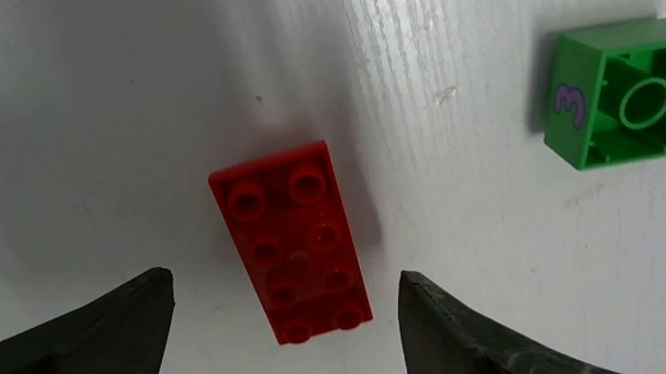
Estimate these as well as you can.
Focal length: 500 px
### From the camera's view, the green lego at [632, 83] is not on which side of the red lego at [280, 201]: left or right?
Left

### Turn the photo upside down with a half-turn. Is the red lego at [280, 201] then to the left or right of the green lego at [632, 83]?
Right

